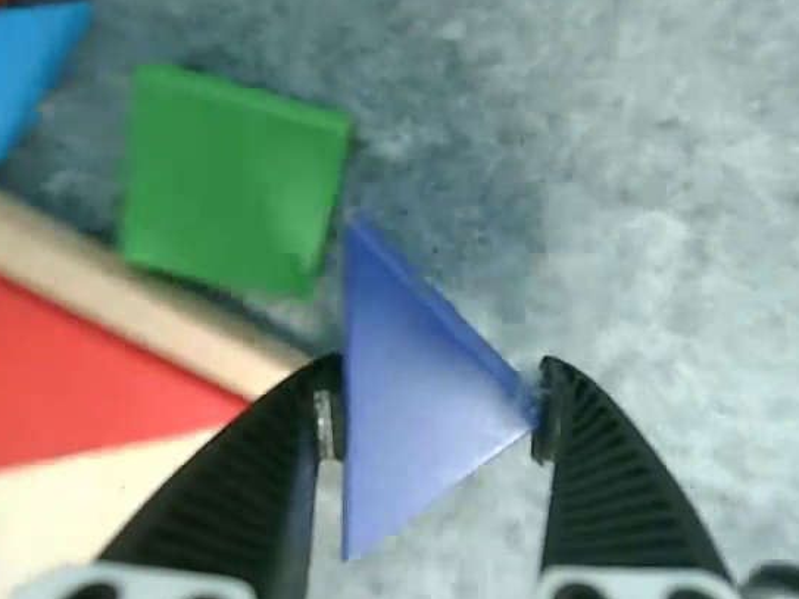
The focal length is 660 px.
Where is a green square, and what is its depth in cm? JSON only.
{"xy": [233, 165], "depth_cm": 11.2}
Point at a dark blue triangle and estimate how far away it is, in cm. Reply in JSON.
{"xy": [434, 401], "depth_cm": 11.3}
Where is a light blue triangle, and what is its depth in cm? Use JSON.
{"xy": [0, 58], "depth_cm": 10.6}
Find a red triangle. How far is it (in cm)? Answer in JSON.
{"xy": [36, 384], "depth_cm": 12.8}
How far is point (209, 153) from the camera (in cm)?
11.1
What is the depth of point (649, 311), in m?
0.13
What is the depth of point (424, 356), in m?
0.11
